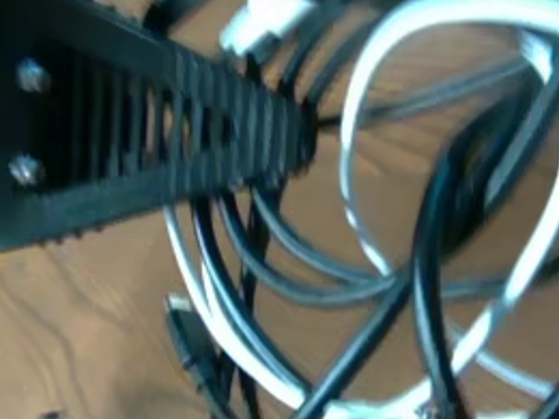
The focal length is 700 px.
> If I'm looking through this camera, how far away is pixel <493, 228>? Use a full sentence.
The picture puts pixel <493, 228> at a depth of 13.8 inches.
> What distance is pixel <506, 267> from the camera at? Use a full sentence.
From the lens, pixel <506, 267> is about 13.1 inches away.
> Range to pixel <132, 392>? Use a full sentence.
The range from the camera to pixel <132, 392> is 19.4 inches.
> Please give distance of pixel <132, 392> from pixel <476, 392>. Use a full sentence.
The vector from pixel <132, 392> to pixel <476, 392> has a length of 10.8 inches.
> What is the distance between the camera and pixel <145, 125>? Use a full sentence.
The depth at pixel <145, 125> is 6.3 inches.
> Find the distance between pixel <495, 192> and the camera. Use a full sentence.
The distance between the lens and pixel <495, 192> is 5.6 inches.
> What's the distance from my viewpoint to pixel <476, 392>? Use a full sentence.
The picture puts pixel <476, 392> at a depth of 12.0 inches.
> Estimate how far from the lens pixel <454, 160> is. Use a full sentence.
Pixel <454, 160> appears at a camera distance of 5.7 inches.
